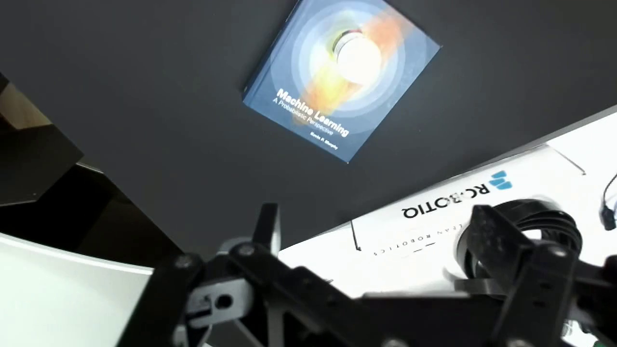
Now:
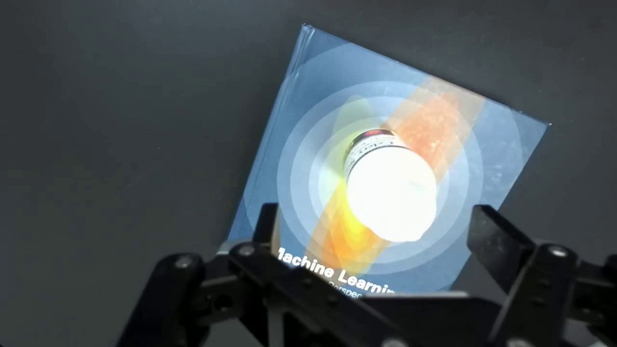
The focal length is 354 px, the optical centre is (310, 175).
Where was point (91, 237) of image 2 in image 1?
[154, 67]
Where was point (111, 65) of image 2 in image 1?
out of view
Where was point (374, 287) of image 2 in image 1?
[333, 124]
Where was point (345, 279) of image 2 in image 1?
[318, 117]
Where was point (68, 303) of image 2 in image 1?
[127, 112]
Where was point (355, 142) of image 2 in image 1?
[343, 34]
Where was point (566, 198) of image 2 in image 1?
[443, 94]
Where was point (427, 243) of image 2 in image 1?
[367, 103]
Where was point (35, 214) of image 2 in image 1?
[116, 43]
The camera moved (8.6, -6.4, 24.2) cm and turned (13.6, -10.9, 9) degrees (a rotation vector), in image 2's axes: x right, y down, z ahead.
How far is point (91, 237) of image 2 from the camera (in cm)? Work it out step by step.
In image 1: (154, 67)
Lens distortion: small
Without the rotation = (154, 67) rotated by (-13.6, 10.9, -9) degrees = (226, 176)
Parallax in x = 226 - 91 = 135 px
Pixels from centre = 226 - 310 = -84 px
Depth = (focal length * move right - pixels from centre * move ahead) / parallax = (354 * 8.6 - (-84) * 24.2) / 135 = (3044.4 - (-2032.8)) / 135 = 5077.2 / 135 = 37.6 cm
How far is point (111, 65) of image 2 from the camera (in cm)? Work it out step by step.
In image 1: out of view, so can't triangulate
Depth ≈ 32.0 cm
